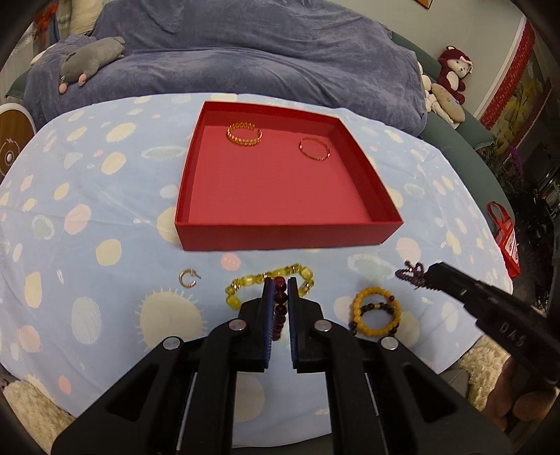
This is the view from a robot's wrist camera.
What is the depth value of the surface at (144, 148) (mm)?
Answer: around 268 millimeters
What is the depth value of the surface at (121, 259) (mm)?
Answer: around 175 millimeters
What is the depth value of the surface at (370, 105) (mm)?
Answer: around 875 millimeters
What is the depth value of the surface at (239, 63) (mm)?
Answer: around 706 millimeters
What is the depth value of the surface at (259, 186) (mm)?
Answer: around 270 millimeters
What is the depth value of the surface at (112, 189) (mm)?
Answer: around 216 millimeters
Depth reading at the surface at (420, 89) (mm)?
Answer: around 1005 millimeters
